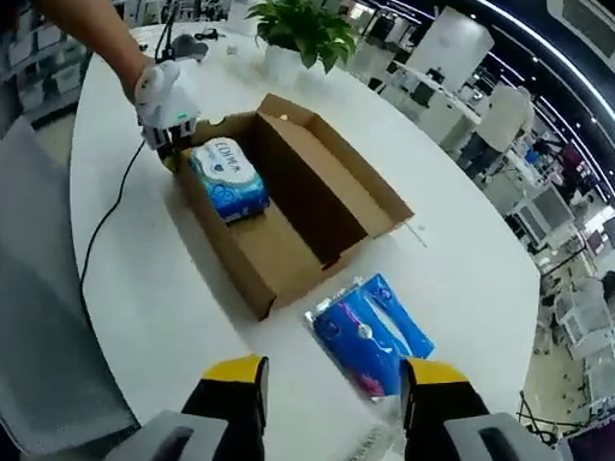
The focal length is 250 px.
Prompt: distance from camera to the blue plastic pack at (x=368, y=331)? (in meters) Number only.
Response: 0.260

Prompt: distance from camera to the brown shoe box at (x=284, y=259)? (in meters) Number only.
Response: 0.352

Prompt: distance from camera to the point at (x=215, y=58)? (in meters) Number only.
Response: 0.738

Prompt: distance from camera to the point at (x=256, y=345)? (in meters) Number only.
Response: 0.270

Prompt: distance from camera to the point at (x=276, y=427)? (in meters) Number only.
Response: 0.216

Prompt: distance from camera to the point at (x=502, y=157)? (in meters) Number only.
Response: 2.134

